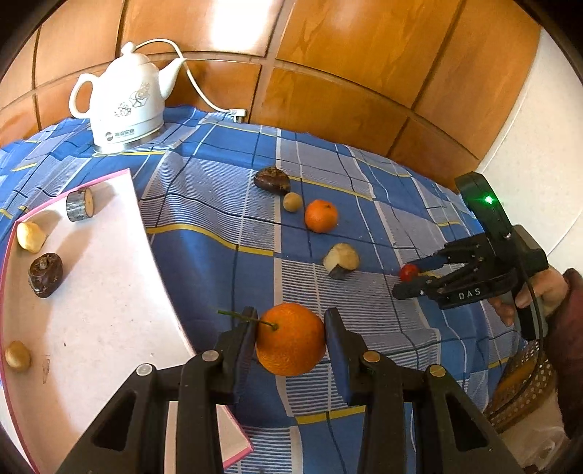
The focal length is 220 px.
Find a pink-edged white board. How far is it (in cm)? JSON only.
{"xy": [110, 319], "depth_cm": 13.2}
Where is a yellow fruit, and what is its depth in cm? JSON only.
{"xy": [292, 201], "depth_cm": 26.9}
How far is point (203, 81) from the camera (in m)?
0.370
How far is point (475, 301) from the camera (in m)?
0.144
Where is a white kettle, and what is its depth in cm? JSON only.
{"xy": [128, 96], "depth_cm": 21.4}
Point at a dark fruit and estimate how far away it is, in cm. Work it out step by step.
Pixel: (270, 178)
Edges: (256, 173), (290, 186)
Size in pixels = √((290 - 256)² + (186 - 173)²) = 36 px
Physical size ≈ 4.9 cm
Distance from the camera = focal length · physical size / size in pixels = 220 · 4.9 / 36 = 29.9 cm
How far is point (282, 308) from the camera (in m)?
0.117
